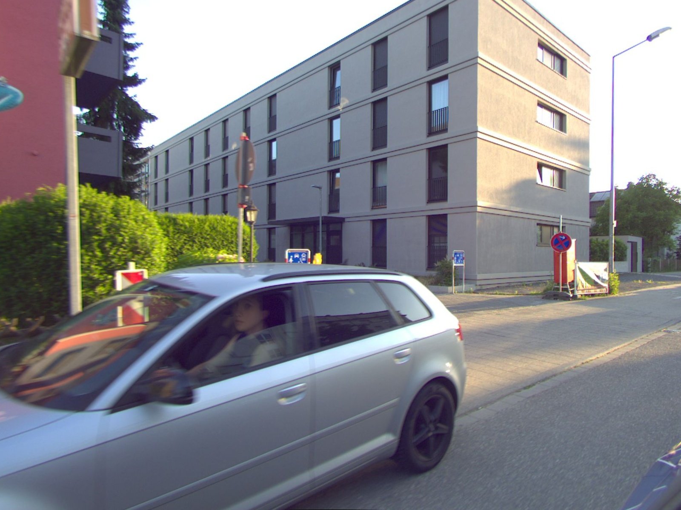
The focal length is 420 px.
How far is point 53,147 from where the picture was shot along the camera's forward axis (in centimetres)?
1020

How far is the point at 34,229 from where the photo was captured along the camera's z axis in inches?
218

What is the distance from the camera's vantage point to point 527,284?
18453 millimetres

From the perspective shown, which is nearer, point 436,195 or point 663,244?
point 436,195

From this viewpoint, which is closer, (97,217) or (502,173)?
(97,217)

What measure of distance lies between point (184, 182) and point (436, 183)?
92.8 ft

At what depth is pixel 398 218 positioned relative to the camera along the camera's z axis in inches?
790

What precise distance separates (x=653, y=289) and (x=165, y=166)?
4224 cm

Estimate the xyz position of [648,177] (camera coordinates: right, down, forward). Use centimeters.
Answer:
(2920, -714, 4057)

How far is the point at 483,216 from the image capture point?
56.3 ft

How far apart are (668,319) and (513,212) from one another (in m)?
9.71

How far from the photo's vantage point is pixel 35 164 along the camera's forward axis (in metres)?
9.92

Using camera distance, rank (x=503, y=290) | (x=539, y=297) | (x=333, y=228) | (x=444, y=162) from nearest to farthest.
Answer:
1. (x=539, y=297)
2. (x=503, y=290)
3. (x=444, y=162)
4. (x=333, y=228)

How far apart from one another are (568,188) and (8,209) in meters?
23.9

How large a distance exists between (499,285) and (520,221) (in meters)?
3.47

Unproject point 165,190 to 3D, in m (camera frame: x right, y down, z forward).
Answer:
(-18.49, -6.56, 44.10)

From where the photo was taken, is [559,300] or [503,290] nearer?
[559,300]

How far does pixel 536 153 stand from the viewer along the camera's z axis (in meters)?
20.2

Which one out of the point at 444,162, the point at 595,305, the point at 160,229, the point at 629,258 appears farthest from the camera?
the point at 629,258

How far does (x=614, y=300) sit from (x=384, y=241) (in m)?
10.4

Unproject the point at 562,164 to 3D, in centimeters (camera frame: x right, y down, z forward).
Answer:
(1147, -450, 2207)

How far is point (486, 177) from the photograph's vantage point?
17.4 metres

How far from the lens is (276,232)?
27.9m
